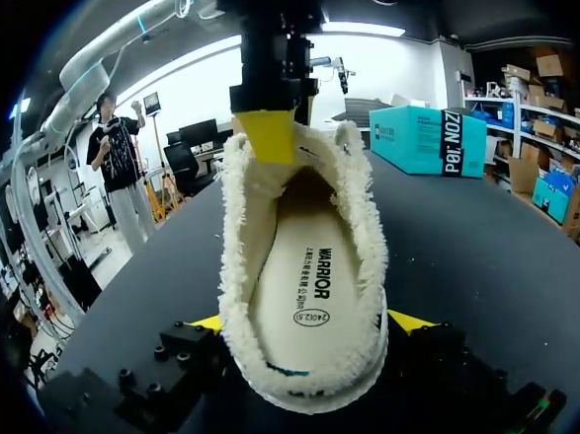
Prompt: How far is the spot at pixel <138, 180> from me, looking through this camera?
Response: 5.1 ft

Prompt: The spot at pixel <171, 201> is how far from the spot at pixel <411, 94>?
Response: 13.6 ft

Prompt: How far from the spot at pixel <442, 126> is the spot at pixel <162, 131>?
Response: 13.1 ft

